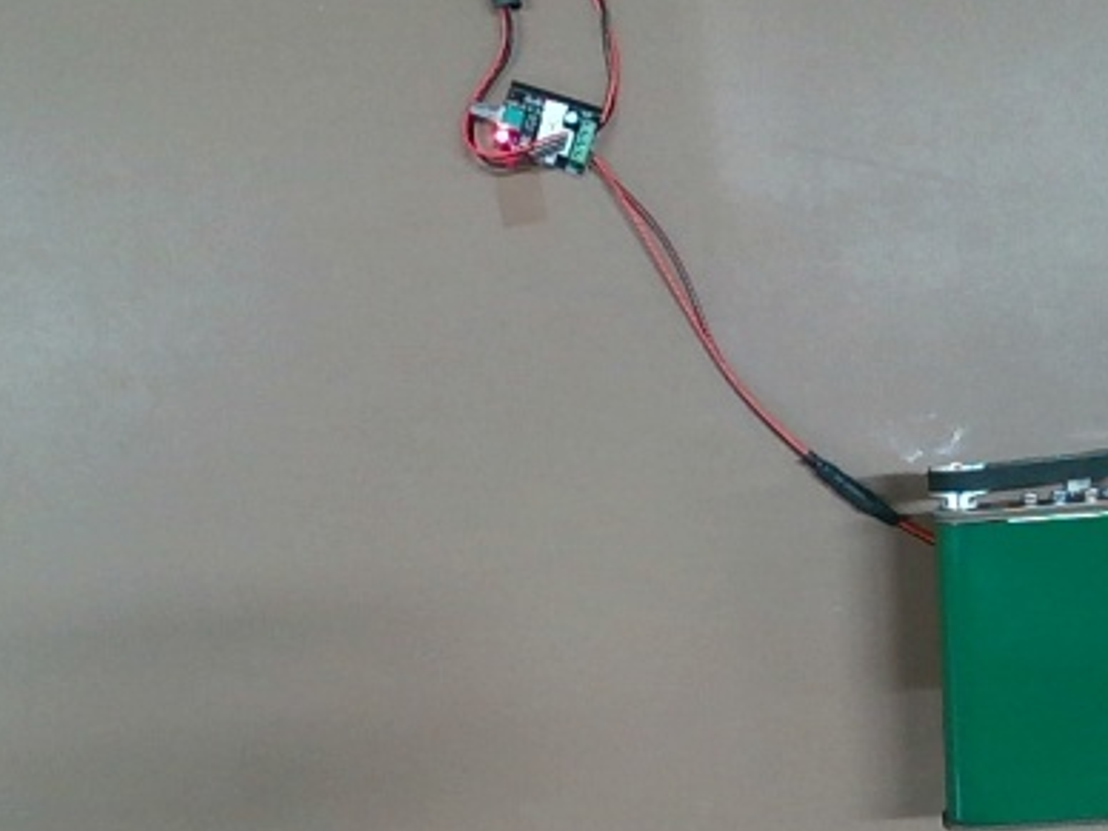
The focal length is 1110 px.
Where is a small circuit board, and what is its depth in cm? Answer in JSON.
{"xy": [535, 115], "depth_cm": 55.8}
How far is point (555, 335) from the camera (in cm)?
58.2
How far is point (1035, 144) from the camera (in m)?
0.562
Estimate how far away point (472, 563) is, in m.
0.597
